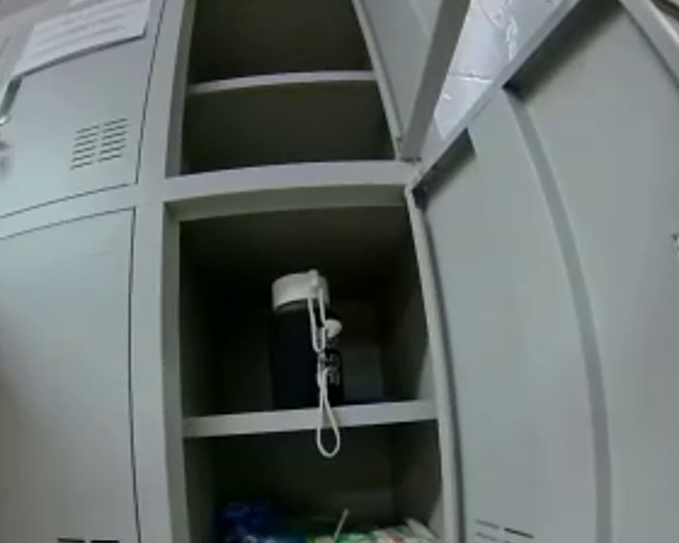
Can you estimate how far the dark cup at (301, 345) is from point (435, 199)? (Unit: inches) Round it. Looks like 8in.
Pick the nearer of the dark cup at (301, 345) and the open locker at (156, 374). The nearer one is the open locker.
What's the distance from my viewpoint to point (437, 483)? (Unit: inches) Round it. It's about 15in away.
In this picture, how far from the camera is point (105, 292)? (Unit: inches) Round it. Its depth is about 12in.
